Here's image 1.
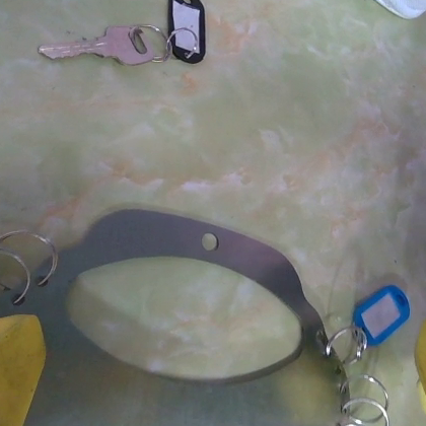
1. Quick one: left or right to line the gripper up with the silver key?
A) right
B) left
B
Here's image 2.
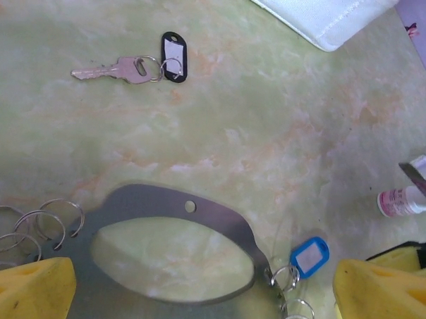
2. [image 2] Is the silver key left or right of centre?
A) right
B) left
B
